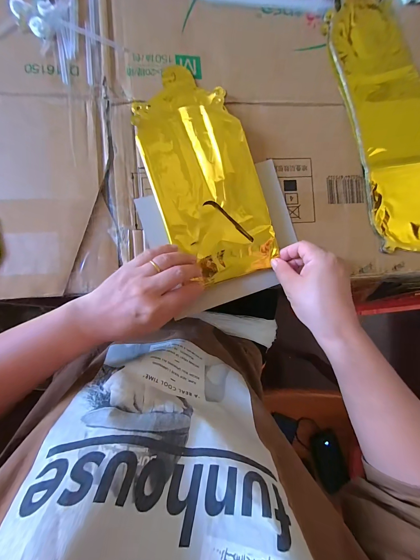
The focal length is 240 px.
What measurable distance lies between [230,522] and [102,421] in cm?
11.7

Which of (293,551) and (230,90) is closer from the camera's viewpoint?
(293,551)

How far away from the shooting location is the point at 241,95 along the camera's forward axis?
1.095ft

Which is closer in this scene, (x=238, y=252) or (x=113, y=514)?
(x=113, y=514)

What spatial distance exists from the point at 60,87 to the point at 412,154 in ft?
1.649

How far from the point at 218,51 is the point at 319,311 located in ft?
1.228

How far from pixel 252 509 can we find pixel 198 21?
544 millimetres

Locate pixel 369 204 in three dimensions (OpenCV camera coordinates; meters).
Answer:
(0.228, -0.107, 0.344)

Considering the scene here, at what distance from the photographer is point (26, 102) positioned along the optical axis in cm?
30.6

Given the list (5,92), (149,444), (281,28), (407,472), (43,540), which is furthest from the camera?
(281,28)

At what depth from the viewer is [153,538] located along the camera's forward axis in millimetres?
149

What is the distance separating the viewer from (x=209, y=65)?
0.331 metres

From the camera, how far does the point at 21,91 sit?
0.309m

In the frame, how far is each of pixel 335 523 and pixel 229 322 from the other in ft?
1.146

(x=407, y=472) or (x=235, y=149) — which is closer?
(x=407, y=472)

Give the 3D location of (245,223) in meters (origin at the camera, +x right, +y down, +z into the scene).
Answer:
(0.046, -0.073, 0.309)

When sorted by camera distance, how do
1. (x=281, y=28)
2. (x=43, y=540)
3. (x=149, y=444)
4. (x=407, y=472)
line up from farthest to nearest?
1. (x=281, y=28)
2. (x=407, y=472)
3. (x=149, y=444)
4. (x=43, y=540)

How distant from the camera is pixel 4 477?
0.523 feet

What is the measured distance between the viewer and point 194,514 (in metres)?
0.163

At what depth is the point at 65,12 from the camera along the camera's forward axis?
310 mm

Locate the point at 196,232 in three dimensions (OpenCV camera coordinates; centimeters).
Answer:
(-1.7, -5.9, 30.5)

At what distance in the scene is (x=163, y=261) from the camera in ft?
0.841

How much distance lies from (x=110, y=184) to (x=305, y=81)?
30.9 cm
